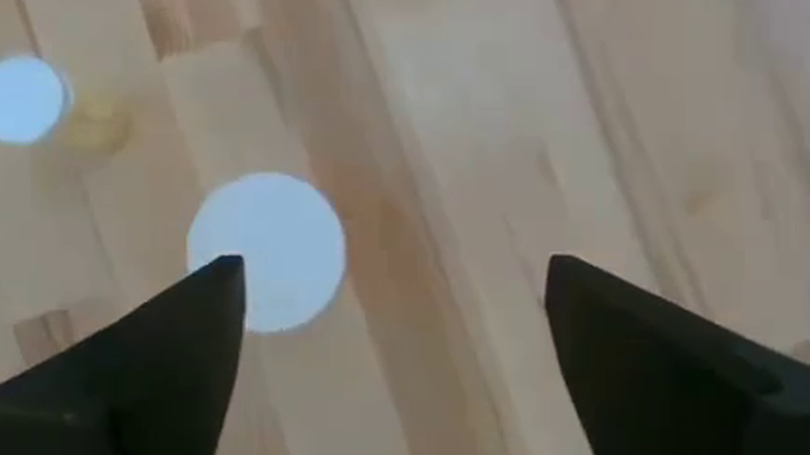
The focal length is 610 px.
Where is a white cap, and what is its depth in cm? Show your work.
Position in the image: (267, 220)
Opposite edges: (215, 190), (327, 305)
Size in the image = sqrt((327 - 215)^2 + (305 - 190)^2) = 161 px
Actual size: about 4.5 cm
Distance = focal length * actual size / size in the image = 610 * 4.5 / 161 = 17.0 cm
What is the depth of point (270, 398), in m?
0.232
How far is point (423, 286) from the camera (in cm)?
23.2
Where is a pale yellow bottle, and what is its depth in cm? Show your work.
Position in the image: (32, 109)
Opposite edges: (36, 144), (68, 79)
Size in the image = sqrt((68 - 36)^2 + (144 - 79)^2) = 72 px
Actual size: about 2.1 cm
Distance = focal length * actual size / size in the image = 610 * 2.1 / 72 = 17.8 cm
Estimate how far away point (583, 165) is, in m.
0.232
